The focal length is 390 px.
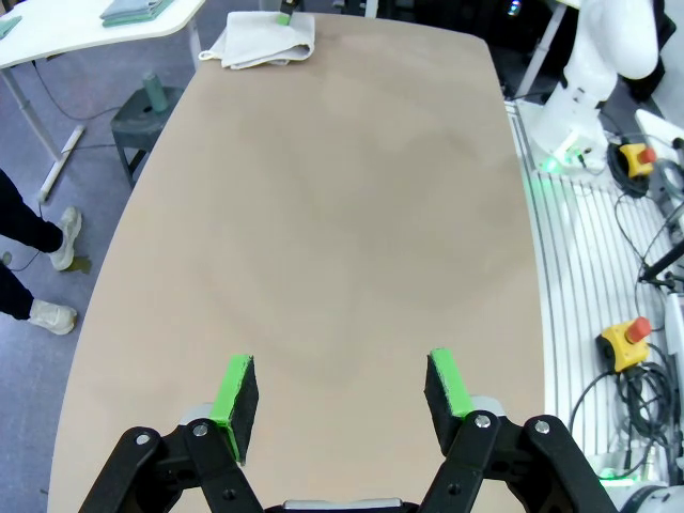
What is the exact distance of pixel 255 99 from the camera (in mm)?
622

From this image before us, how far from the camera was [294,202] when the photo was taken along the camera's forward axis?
526mm

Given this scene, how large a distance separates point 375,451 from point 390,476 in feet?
0.11

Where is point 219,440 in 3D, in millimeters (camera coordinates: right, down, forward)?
(-32, 47, 93)

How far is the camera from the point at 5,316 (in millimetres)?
1284

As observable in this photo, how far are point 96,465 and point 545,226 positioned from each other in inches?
33.13

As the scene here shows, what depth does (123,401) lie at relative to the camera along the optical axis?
0.39m

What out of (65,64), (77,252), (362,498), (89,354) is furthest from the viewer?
(65,64)

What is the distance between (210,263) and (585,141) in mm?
797

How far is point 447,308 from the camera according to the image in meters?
0.47

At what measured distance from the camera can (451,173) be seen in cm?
56.4

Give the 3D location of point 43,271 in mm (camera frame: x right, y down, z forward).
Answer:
(-1341, 33, 1395)

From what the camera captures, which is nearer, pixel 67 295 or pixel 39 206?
pixel 67 295

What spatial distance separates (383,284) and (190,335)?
0.795 feet

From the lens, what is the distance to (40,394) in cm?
116.3

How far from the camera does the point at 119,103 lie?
1873 millimetres

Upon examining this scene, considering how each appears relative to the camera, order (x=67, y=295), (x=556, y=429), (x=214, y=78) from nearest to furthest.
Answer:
(x=556, y=429) < (x=214, y=78) < (x=67, y=295)

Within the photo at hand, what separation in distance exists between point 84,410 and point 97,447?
49 millimetres

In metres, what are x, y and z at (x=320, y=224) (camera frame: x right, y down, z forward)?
(-0.026, -0.053, 0.512)

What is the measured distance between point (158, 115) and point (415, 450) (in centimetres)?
134.9

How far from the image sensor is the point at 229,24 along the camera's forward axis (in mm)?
708

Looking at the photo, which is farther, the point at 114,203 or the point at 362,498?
the point at 114,203

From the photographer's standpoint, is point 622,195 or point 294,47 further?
point 622,195
